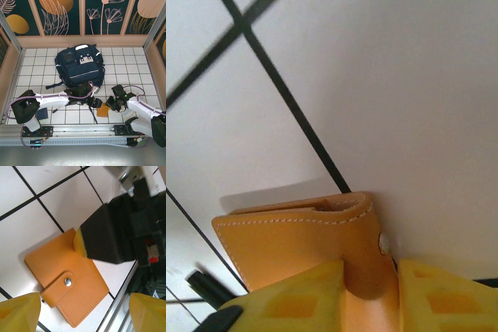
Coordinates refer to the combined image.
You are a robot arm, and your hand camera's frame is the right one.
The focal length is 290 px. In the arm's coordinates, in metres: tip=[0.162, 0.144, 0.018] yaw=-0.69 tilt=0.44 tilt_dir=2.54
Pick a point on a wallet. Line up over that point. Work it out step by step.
Wallet: at (302, 242)
Going straight down, the gripper lands at: (371, 275)
Offset right in the image ~ -0.024 m
Offset up in the image ~ 0.007 m
Image right, in the arm's axes = (cos(yaw), sin(yaw)) = (cos(-0.69), sin(-0.69)) = (0.771, -0.637)
Image up, in the arm's axes = (-sin(yaw), cos(yaw)) = (0.637, 0.771)
Move = offset right * image right + offset up * image up = -0.024 * (0.771, -0.637) + 0.007 * (0.637, 0.771) = (-0.014, 0.021) m
Target = tip + move = (0.162, 0.144) + (-0.014, 0.021) = (0.148, 0.165) m
Length of the move = sqrt((-0.014)**2 + 0.021**2) = 0.025 m
Lined up before moving (within 0.02 m)? 0.025 >= 0.02, so no
